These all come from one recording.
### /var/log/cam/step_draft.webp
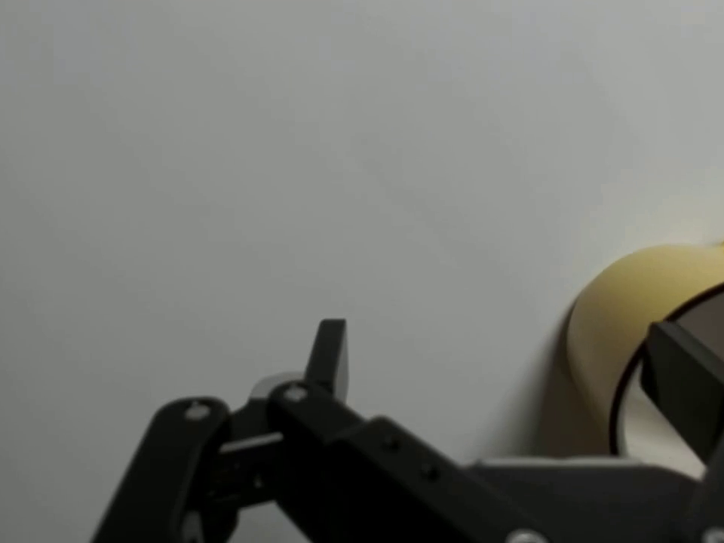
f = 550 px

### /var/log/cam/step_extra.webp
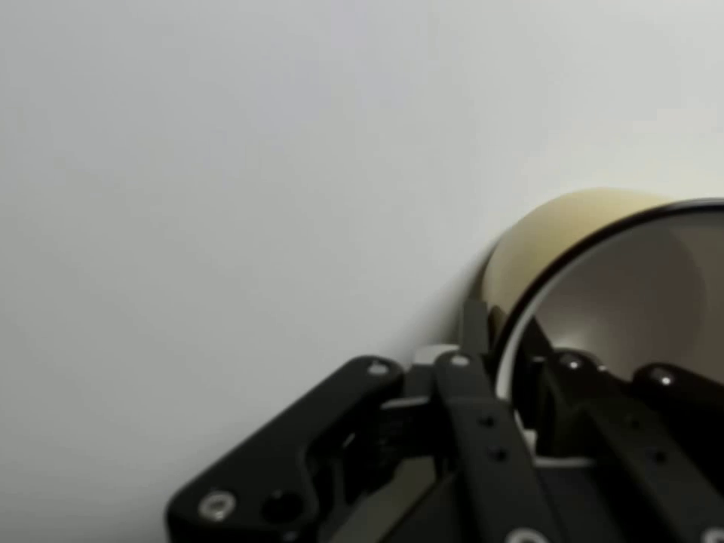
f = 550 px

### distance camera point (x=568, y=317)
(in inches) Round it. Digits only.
8

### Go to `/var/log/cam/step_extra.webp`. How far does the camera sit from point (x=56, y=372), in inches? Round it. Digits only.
10

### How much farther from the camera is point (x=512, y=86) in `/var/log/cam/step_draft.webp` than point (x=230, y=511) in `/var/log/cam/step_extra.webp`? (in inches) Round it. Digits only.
6

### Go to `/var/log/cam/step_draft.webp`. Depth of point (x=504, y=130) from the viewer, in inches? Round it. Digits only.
9

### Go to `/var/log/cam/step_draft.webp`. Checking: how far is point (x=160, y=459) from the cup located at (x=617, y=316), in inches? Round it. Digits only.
6

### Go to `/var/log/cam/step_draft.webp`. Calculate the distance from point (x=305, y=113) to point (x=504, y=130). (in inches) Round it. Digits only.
3

